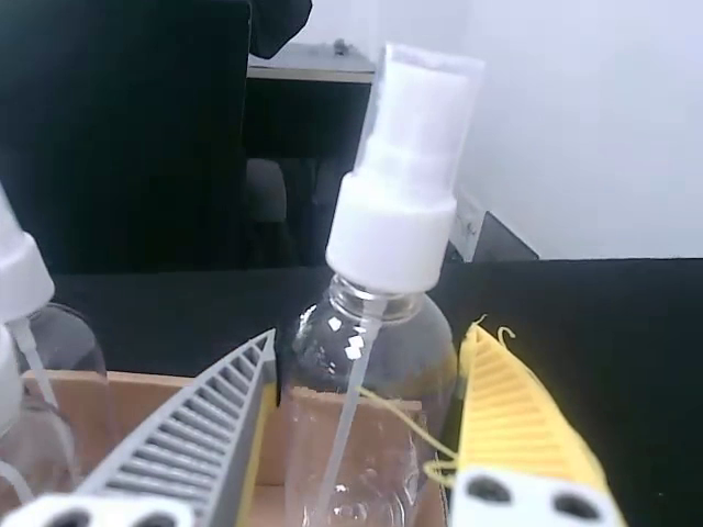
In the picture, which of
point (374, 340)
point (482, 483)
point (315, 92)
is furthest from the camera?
point (315, 92)

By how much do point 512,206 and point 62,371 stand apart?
130.8 cm

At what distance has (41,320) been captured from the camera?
0.452 feet

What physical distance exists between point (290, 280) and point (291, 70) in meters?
1.239

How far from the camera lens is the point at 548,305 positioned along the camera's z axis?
0.393 meters

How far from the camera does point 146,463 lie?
8.2cm

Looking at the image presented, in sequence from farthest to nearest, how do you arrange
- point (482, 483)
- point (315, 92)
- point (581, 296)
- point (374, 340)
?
point (315, 92) > point (581, 296) > point (374, 340) > point (482, 483)

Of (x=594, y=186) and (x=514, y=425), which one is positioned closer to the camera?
(x=514, y=425)

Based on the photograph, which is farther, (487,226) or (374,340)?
(487,226)

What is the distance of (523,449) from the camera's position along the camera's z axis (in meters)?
0.088

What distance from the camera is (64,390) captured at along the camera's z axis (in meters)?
0.141

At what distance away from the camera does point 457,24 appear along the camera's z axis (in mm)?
1433

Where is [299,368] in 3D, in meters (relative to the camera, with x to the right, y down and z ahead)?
(-0.009, 0.026, 0.118)

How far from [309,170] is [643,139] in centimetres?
104.1

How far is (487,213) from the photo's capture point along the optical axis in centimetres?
145.5

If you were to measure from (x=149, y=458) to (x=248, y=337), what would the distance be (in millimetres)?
240

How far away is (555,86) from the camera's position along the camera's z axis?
107.9 centimetres

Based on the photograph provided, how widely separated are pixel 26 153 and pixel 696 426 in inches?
20.52

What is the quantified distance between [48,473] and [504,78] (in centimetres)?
136.1

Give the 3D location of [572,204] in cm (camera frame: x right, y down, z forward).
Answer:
(49.9, -11.1, 106.4)

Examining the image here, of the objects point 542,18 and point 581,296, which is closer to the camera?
point 581,296

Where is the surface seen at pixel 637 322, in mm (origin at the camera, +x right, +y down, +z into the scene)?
(228, 50, 382)

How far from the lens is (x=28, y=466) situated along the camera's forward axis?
11.0 cm
